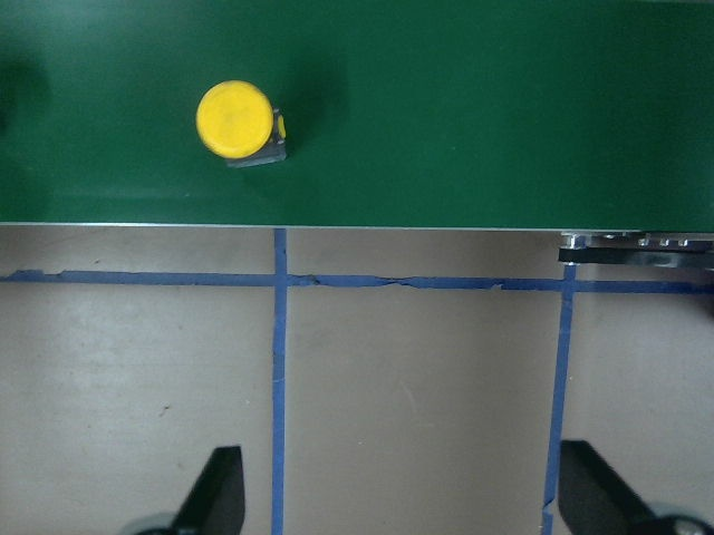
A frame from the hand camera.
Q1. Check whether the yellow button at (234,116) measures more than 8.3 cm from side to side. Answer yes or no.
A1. No.

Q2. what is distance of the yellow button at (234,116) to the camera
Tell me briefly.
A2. Estimated at 27.2 cm.

